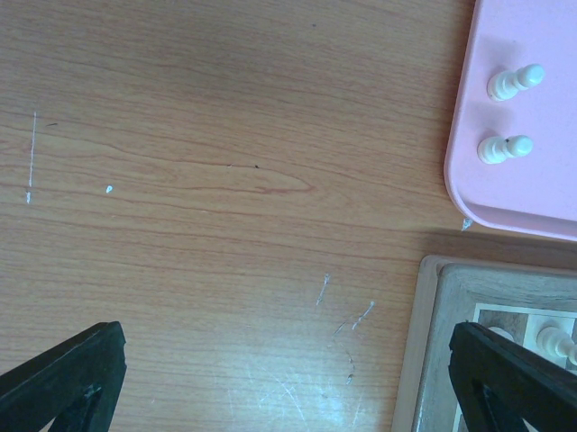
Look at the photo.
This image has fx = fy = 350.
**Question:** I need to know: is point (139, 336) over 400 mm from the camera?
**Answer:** No.

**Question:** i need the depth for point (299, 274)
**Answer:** Around 20.2 cm.

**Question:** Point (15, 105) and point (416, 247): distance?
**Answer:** Around 22.8 cm.

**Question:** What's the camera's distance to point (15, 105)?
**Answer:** Around 17.5 cm.

